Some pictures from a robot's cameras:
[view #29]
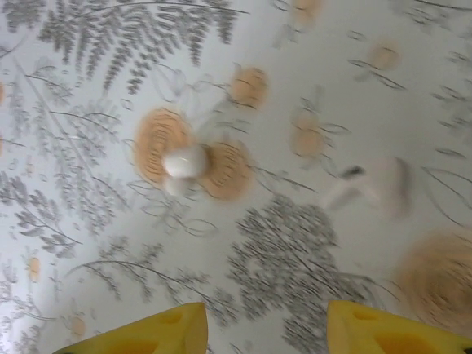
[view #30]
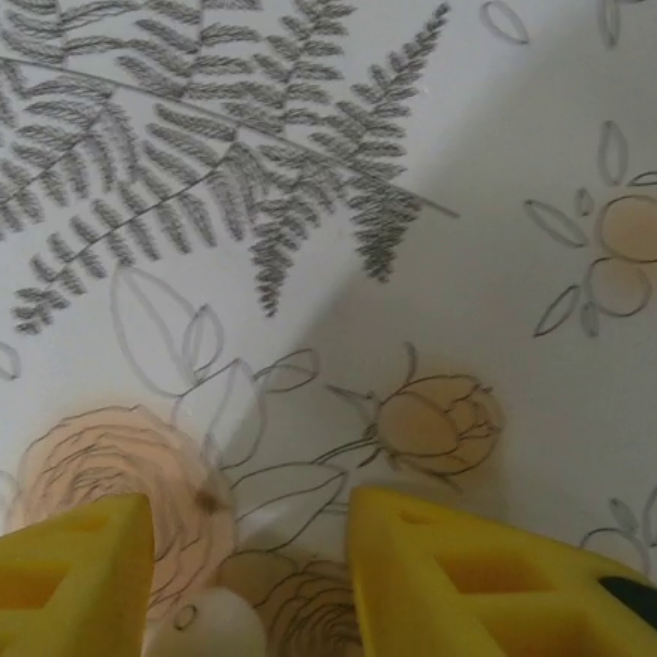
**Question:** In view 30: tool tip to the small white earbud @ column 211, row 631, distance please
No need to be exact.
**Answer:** roughly 2 cm

